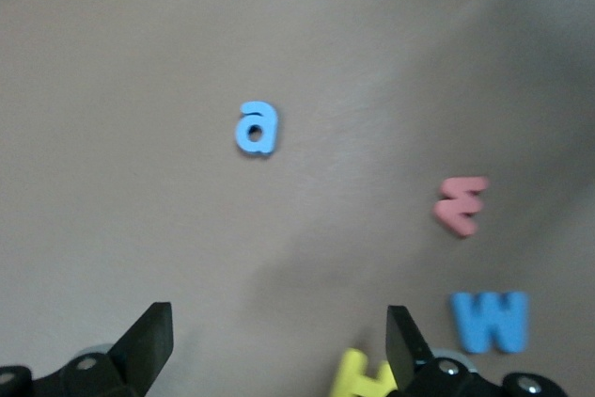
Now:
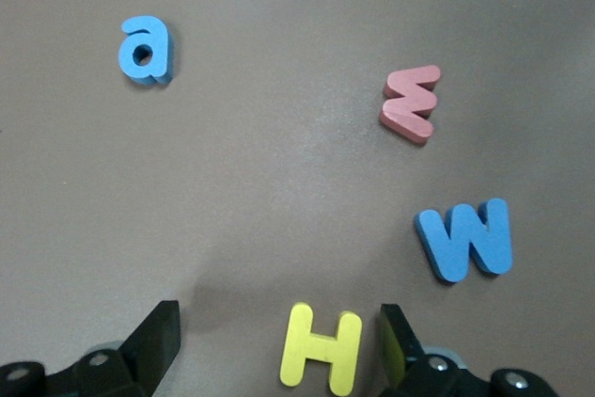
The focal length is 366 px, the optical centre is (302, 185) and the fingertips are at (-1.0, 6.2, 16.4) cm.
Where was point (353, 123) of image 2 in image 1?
[409, 212]
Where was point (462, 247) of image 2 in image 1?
[486, 326]
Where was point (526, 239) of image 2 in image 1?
[538, 327]
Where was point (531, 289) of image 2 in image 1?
[538, 368]
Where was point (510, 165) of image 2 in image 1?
[533, 265]
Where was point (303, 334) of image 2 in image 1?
[352, 373]
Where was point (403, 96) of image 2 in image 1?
[454, 199]
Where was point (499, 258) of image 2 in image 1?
[515, 339]
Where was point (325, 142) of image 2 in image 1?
[385, 223]
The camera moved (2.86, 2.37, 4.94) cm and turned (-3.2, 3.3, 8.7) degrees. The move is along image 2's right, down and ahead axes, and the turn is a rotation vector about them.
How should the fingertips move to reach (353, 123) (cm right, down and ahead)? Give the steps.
Match in image 1: (409, 212)
Lens distortion: small
Corrected for the turn = (409, 212) rotated by (3.2, -3.3, -8.7) degrees = (388, 177)
Shift in y = 177 - 123 = 54 px
Pixels from centre = 177 - 185 = -8 px
Depth = (focal length * move down - pixels from centre * move ahead) / shift = (366 * 2.37 - (-8) * 4.94) / 54 = (867.42 - (-39.52)) / 54 = 906.94 / 54 = 16.8 cm
Right of the camera = (x - centre x) * depth / focal length = (353 - 302) * 16.8 / 366 = 2.3 cm
Down from the camera = (y - centre y) * depth / focal length = (123 - 185) * 16.8 / 366 = -2.8 cm
Offset = (right, down, depth) - fingertips = (2.3, -2.8, 16.8) - (-1.0, 6.2, 16.4) = (3.3, -9.0, 0.4) cm
Would the fingertips close on that exact spot? no
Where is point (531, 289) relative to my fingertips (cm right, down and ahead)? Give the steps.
Match in image 1: (538, 368)
Lens distortion: small, but the parallax is too slight for a reliable depth
Depth ≈ 15.5 cm
Right of the camera = (x - centre x) * depth / focal length = (531 - 302) * 15.5 / 366 = 9.7 cm
Down from the camera = (y - centre y) * depth / focal length = (289 - 185) * 15.5 / 366 = 4.4 cm
Offset = (right, down, depth) - fingertips = (9.7, 4.4, 15.5) - (-1.0, 6.2, 16.4) = (10.7, -1.8, -0.9) cm
Would the fingertips close on that exact spot? no
